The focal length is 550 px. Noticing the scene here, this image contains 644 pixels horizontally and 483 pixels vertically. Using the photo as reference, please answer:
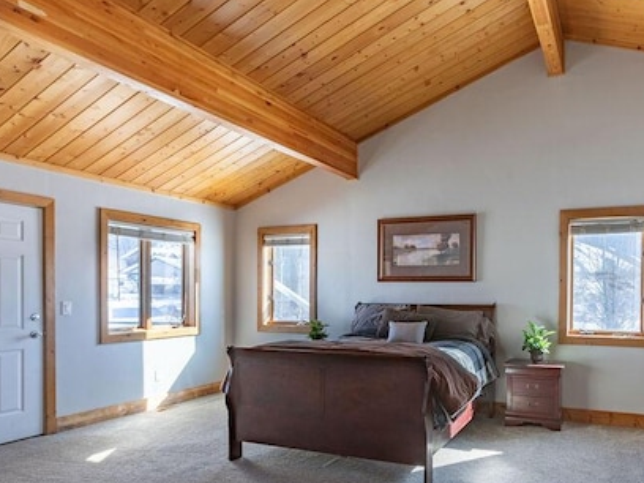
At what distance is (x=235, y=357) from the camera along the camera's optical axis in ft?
13.4

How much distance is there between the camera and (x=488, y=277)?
5589 mm

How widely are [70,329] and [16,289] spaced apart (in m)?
0.61

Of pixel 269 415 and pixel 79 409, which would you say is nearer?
pixel 269 415

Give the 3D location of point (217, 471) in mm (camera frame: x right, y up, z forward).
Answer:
(-717, -1580, 3758)

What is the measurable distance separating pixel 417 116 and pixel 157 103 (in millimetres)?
2856

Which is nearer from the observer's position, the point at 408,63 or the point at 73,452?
the point at 73,452

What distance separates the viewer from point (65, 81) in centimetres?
399

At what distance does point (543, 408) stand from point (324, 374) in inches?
90.5

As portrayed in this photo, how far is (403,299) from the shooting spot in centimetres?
606

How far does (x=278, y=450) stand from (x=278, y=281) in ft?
9.93

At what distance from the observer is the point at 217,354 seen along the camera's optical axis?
22.6ft

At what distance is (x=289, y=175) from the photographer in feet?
22.3

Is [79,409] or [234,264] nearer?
[79,409]

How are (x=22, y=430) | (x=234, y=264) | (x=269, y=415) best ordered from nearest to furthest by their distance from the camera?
(x=269, y=415)
(x=22, y=430)
(x=234, y=264)

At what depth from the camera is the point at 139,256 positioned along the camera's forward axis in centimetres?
601

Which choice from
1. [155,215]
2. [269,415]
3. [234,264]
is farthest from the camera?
[234,264]

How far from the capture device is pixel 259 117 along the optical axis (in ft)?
15.3

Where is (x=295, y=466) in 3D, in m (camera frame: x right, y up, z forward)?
(-0.18, -1.58, 3.81)

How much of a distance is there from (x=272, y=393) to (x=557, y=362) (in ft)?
9.48

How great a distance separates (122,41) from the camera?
3469 millimetres

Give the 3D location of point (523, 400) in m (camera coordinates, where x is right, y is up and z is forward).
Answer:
(1.83, -1.44, 4.85)

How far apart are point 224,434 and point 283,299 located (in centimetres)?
243
